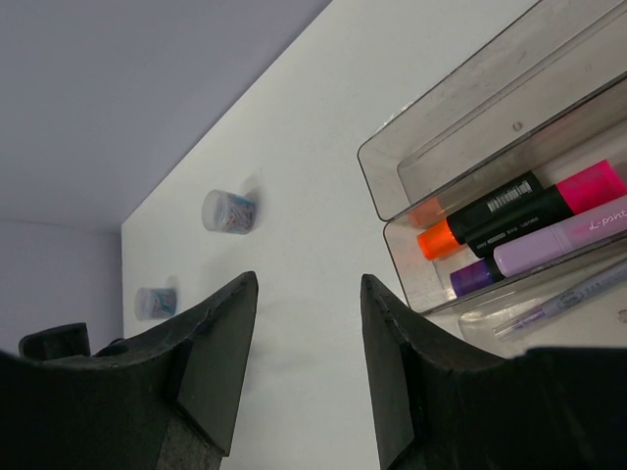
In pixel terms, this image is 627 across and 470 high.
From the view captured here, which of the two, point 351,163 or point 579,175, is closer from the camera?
point 579,175

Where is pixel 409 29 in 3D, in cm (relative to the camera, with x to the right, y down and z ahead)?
(9.0, -20.9, 39.3)

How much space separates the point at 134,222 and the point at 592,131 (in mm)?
895

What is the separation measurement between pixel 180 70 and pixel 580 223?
20.84 inches

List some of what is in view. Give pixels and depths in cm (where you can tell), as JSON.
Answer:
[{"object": "pale lilac pen", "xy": [558, 236], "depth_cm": 25.3}, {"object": "slim clear pen", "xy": [558, 304]}]

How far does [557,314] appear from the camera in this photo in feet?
0.90

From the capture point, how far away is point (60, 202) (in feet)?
2.69

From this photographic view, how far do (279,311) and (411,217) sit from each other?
0.25m

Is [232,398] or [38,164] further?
[38,164]

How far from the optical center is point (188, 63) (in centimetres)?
54.0

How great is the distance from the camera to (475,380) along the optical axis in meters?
0.04

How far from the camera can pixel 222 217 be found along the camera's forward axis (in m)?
0.52

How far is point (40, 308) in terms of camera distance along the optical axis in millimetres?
830

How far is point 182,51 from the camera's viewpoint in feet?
1.71

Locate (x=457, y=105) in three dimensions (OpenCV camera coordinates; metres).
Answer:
(0.115, -0.109, 0.327)

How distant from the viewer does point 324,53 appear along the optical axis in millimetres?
483

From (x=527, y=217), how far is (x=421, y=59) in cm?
19.7

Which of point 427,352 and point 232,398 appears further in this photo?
point 232,398
